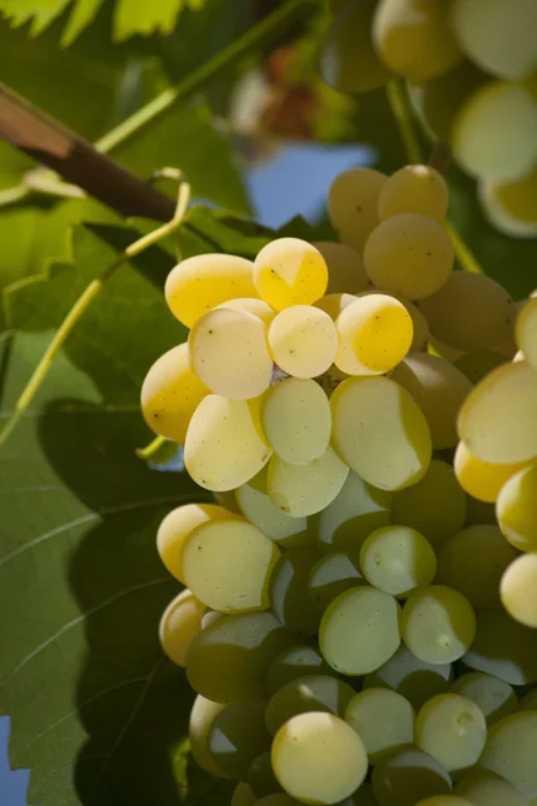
The yellow grape near column 380, row 431 sits 28.0 cm from the camera.
The true width of the yellow grape near column 380, row 431 is 1.7 cm.
